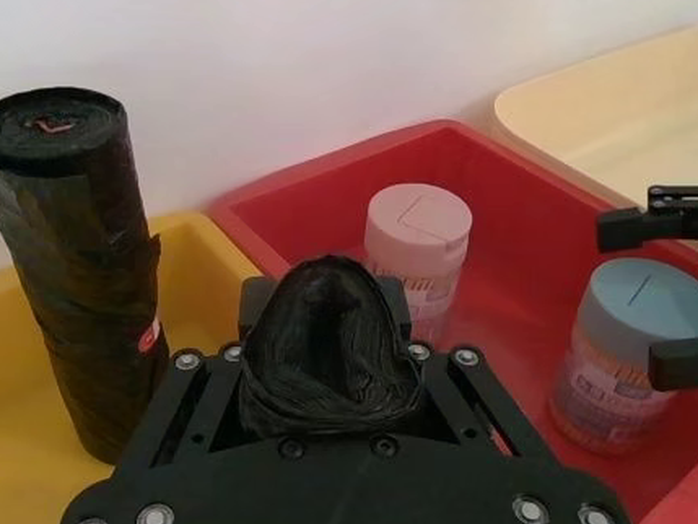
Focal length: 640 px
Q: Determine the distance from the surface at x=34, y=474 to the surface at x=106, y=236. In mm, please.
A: approx. 133 millimeters
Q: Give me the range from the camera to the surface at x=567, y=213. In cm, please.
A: approx. 36.9 centimeters
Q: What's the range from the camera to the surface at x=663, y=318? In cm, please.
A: approx. 26.9 centimeters
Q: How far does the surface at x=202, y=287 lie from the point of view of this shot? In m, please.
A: approx. 0.328 meters
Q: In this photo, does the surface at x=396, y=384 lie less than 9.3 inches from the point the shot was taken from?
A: yes
